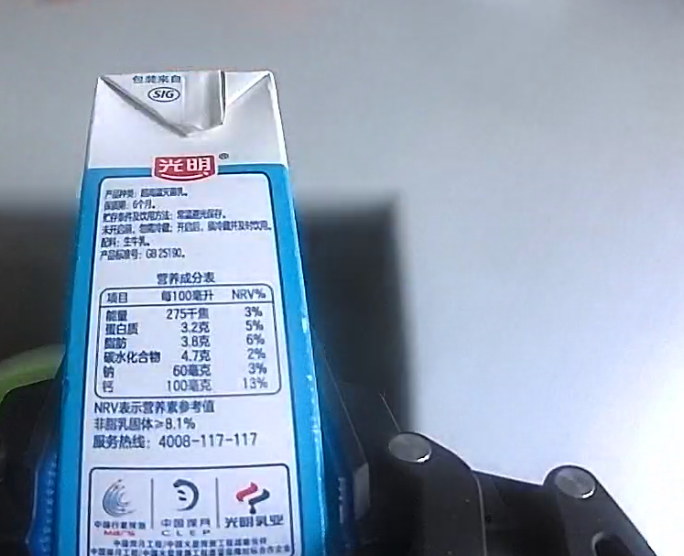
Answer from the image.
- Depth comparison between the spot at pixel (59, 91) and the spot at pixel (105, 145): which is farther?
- the spot at pixel (59, 91)
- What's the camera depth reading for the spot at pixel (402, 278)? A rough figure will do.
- 203 millimeters
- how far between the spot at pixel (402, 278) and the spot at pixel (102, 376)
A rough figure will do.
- 137 millimeters
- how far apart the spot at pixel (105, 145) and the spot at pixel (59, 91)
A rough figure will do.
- 159 millimeters
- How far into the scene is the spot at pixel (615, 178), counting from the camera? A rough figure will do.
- 231 millimeters
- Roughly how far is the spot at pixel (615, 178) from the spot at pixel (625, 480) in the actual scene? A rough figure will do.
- 127 millimeters
